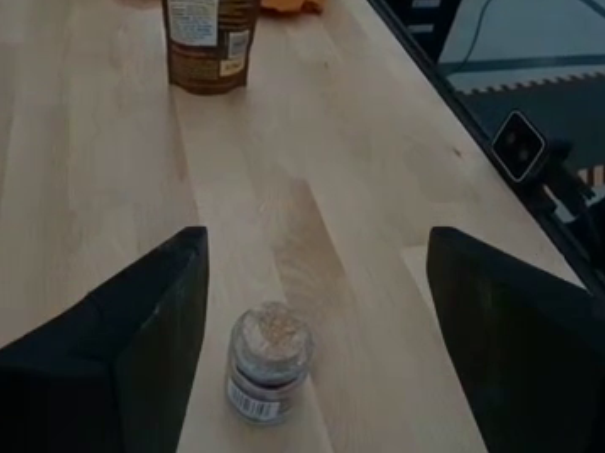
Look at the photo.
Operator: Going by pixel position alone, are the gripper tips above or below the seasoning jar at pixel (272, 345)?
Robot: Above.
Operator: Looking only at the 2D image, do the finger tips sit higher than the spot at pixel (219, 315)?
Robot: Yes.
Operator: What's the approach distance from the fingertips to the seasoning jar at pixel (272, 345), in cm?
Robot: 11.1 cm.
